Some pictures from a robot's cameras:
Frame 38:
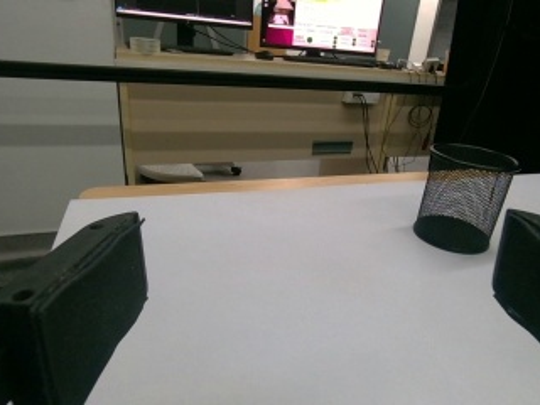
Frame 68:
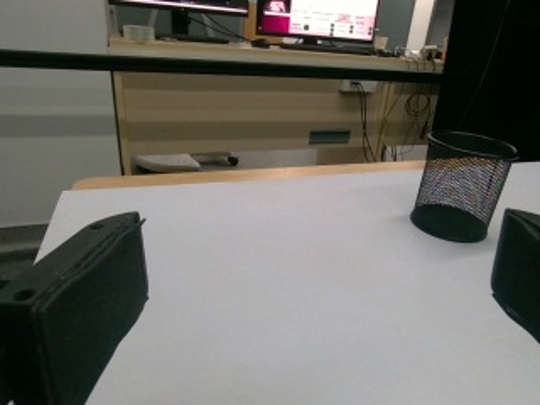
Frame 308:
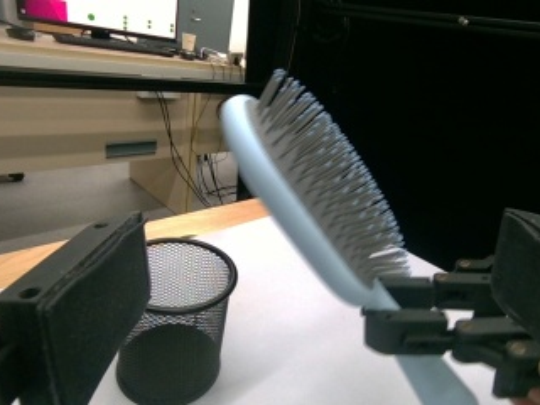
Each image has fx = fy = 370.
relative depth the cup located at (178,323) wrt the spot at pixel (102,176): -6.1 ft
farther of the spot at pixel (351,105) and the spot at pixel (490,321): The spot at pixel (351,105)
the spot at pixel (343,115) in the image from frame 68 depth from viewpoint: 5.5 ft
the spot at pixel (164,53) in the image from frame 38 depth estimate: 4.4 ft
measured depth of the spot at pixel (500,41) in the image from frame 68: 4.4 ft
